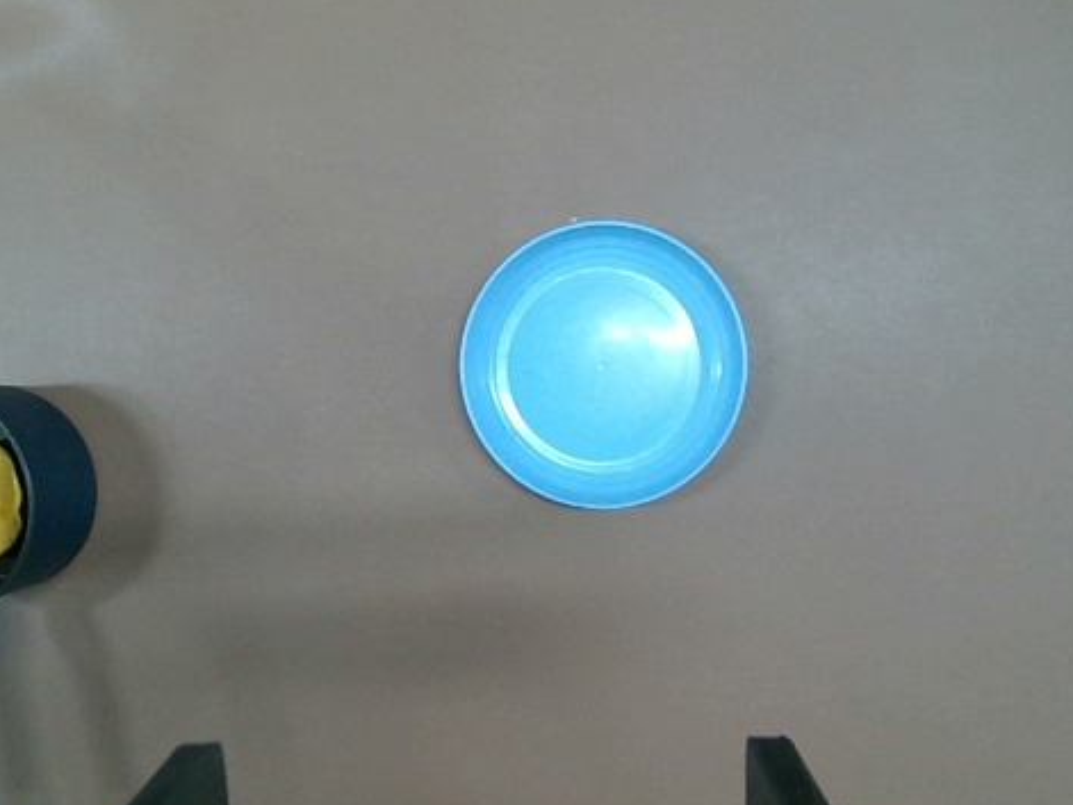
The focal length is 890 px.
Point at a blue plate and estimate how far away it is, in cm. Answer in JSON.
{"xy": [602, 354], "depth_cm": 62.2}
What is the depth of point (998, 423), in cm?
59.7
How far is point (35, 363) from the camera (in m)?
0.68
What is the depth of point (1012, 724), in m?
0.60
